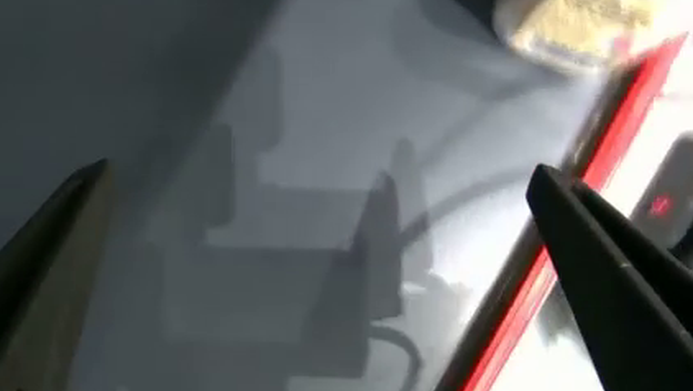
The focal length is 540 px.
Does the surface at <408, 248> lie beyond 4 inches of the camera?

yes

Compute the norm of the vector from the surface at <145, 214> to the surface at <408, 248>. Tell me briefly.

Roughly 4.3 inches.

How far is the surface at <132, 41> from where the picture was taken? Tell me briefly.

That's 9.0 inches.

